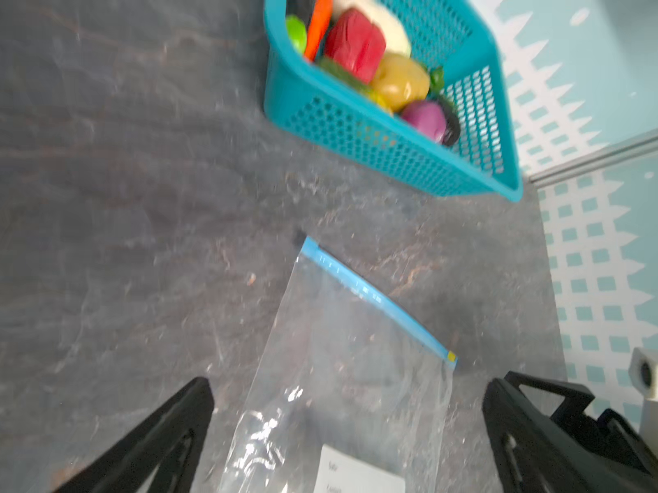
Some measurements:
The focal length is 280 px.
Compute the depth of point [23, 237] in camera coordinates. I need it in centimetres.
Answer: 17.0 centimetres.
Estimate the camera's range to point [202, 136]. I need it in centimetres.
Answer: Close to 23.6 centimetres.
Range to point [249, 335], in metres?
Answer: 0.228 metres.
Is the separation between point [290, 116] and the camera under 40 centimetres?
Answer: yes
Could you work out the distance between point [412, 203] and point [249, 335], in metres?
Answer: The distance is about 0.265 metres.
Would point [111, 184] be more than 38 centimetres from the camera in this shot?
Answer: no
